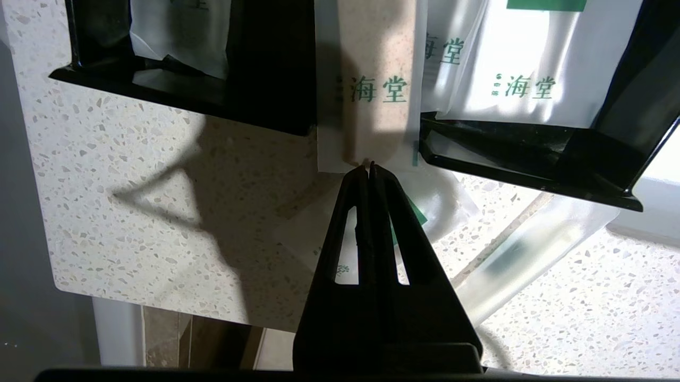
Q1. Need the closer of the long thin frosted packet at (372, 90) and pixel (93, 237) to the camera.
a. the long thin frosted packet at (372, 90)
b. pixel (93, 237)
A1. a

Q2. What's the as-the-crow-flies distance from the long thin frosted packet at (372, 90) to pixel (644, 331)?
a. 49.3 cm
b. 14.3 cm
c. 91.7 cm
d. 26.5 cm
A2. d

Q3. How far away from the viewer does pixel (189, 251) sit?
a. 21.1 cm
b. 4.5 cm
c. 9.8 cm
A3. a

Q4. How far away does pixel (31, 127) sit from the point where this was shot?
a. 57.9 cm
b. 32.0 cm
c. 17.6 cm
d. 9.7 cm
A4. c

